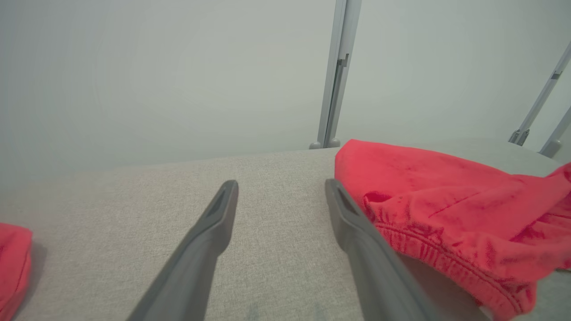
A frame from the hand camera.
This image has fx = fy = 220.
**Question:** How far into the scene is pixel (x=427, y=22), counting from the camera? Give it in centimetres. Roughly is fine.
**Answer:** The depth is 62 cm.

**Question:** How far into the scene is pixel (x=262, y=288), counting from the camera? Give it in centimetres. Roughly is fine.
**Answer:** The depth is 18 cm.

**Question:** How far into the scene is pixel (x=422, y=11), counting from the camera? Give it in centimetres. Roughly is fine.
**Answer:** The depth is 60 cm.

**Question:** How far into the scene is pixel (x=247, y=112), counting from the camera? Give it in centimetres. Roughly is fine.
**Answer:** The depth is 61 cm.

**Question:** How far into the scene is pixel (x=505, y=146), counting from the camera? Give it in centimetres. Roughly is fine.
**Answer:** The depth is 51 cm.

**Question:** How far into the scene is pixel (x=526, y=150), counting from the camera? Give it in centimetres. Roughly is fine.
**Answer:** The depth is 51 cm.

